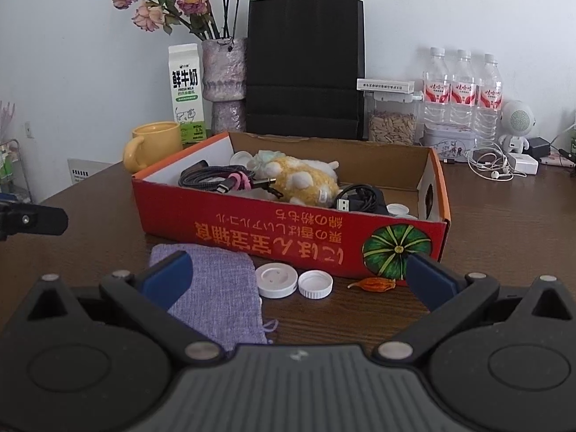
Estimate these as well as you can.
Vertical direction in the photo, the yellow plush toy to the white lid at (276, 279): down.
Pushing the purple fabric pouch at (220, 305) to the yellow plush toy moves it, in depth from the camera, farther
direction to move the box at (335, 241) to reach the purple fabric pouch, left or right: left
